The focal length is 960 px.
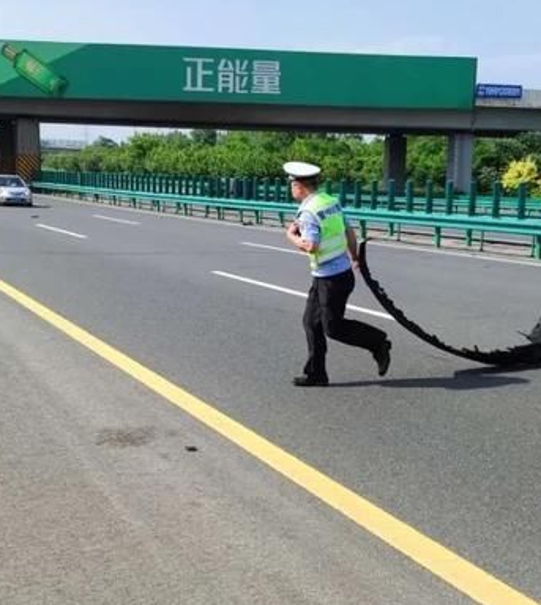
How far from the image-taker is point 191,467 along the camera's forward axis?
535 cm

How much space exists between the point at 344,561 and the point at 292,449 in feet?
5.49

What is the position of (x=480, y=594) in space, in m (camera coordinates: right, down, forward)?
(0.82, 1.13, 3.79)

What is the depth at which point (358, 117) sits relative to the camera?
57384mm

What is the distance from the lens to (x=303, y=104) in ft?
182

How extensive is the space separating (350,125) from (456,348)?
52.4 metres

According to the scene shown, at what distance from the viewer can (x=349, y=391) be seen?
735 centimetres

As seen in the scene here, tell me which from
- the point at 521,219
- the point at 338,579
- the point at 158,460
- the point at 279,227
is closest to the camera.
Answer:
the point at 338,579

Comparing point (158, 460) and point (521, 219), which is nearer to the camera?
point (158, 460)

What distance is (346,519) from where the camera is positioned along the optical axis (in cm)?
459

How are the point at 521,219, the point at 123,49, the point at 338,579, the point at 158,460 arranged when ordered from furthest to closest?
1. the point at 123,49
2. the point at 521,219
3. the point at 158,460
4. the point at 338,579

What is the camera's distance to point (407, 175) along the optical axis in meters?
68.3

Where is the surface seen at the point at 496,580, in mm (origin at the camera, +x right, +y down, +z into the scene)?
(911, 1120, 3928)

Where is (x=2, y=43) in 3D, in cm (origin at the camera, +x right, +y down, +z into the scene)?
(-1501, -1455, 5327)

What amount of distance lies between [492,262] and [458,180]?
4139 centimetres

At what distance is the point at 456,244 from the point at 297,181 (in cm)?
1738

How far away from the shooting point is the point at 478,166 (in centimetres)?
7599

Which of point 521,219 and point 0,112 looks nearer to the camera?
point 521,219

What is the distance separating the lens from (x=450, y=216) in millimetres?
22677

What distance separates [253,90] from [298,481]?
51455mm

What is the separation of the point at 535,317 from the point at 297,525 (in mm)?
7669

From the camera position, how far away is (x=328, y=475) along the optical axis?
527 centimetres

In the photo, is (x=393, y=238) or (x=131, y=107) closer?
(x=393, y=238)
